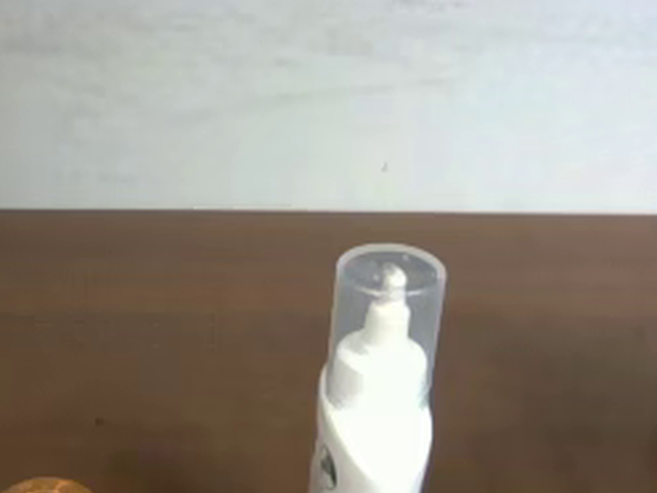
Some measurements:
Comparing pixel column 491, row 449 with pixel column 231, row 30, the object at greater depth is pixel column 231, row 30.
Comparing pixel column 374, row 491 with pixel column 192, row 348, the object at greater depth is pixel column 192, row 348.
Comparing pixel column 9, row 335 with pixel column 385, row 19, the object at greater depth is pixel column 385, row 19.
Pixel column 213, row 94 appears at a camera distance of 0.598 m.
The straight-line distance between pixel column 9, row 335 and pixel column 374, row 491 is 0.281 m.
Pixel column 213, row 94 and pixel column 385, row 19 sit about 0.121 m from each other.
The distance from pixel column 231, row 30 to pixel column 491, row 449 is 0.323 m.
